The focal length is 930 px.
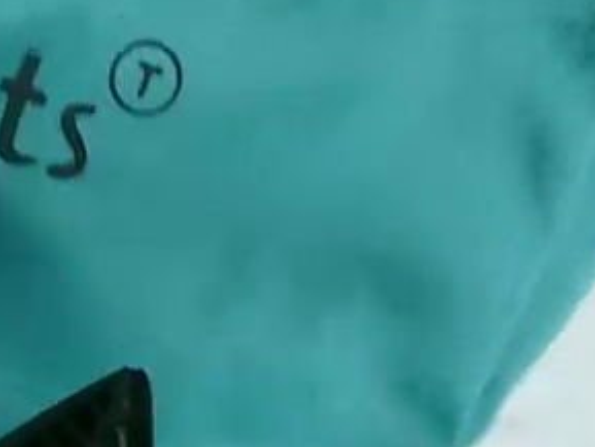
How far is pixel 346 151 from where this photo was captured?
6.75 inches

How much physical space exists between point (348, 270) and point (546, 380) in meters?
0.048

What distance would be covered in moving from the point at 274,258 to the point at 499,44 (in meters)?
0.055

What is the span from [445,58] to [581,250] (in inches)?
1.79

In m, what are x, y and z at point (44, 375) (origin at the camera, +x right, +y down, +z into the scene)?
(-0.052, 0.031, 0.185)

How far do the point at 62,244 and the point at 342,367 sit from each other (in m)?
0.061

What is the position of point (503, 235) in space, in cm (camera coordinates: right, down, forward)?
(3.8, 0.2, 17.7)

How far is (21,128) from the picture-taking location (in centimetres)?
17.2

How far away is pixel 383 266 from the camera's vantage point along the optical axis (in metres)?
0.177

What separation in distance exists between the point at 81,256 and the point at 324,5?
6.5 cm

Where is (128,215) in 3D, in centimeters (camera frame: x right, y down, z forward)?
(-3.2, -0.2, 17.5)

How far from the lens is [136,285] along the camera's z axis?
0.176 meters

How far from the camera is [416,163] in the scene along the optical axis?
0.172 meters

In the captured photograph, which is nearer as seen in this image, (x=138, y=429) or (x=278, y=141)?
(x=138, y=429)

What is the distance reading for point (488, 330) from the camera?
18.2 cm

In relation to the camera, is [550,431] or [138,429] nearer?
[138,429]

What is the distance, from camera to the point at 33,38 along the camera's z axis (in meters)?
0.168

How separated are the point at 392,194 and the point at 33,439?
85 millimetres

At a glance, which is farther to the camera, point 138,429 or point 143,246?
point 143,246

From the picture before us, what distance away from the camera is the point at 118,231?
17.6cm

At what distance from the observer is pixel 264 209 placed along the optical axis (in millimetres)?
174
